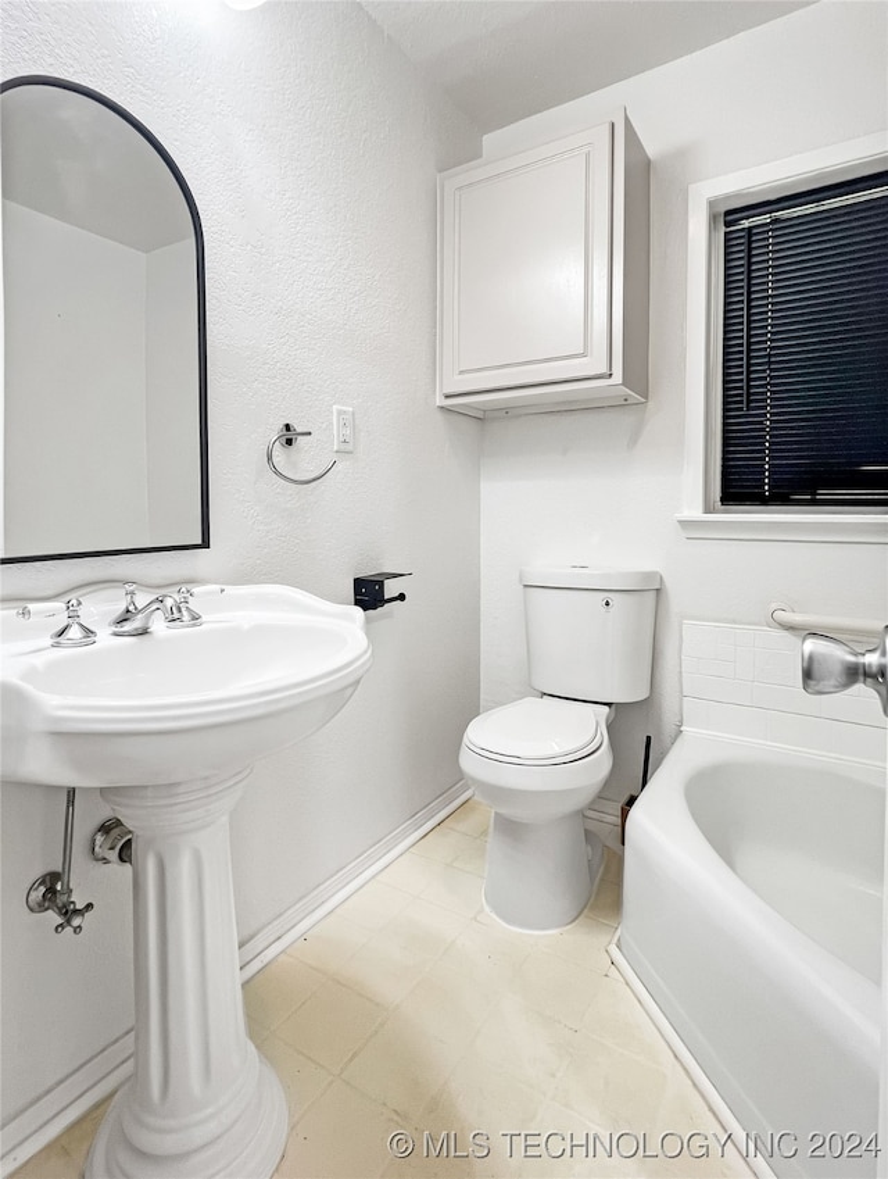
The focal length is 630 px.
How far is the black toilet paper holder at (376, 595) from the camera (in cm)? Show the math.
Edge pixels: (352, 581), (411, 575)
Actual size ≈ 15.6 cm
Size in pixels = √((411 − 352)² + (581 − 575)²) = 59 px
Depth = focal length × actual size ÷ size in pixels = 630 × 15.6 ÷ 59 = 166.6 cm
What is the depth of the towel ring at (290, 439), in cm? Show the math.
Edge pixels: (274, 434), (321, 481)
Actual size ≈ 15.2 cm
Size in pixels = √((321 − 274)² + (481 − 434)²) = 66 px
Depth = focal length × actual size ÷ size in pixels = 630 × 15.2 ÷ 66 = 145.1 cm
